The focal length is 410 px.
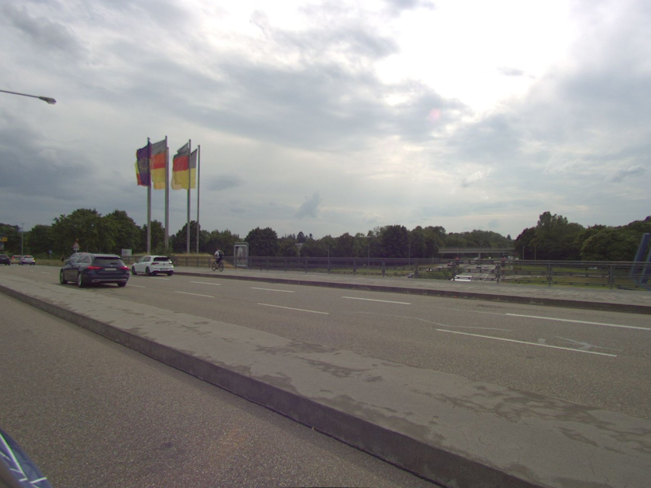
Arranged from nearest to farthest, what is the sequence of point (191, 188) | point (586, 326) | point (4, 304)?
point (586, 326) < point (4, 304) < point (191, 188)

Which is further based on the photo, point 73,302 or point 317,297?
point 317,297

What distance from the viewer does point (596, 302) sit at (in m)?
12.2

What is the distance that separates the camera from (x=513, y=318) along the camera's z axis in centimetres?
1001

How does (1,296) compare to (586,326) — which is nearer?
(586,326)

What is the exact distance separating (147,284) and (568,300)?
63.5 ft

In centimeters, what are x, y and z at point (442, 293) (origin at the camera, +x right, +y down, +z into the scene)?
(454, 188, 1572)

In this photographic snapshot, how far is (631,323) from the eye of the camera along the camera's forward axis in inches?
371

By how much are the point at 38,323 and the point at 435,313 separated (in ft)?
30.0

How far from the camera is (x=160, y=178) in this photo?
213ft

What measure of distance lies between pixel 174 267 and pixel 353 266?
1280cm

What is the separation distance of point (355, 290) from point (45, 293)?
11.7 m

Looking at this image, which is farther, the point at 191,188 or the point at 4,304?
the point at 191,188

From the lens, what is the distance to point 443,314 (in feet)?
35.5

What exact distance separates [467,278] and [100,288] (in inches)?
664

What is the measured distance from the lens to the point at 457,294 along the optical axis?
1528 centimetres

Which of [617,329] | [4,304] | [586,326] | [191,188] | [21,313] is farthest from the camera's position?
[191,188]

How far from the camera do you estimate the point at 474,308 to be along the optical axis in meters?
12.1

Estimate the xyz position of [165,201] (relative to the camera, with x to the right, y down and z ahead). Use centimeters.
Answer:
(-2559, -665, 6505)

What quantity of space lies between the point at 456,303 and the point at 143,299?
408 inches

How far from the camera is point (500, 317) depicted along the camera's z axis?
10030 mm

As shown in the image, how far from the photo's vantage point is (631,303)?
11664mm

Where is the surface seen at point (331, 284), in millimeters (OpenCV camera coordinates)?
(311, 1908, 19953)
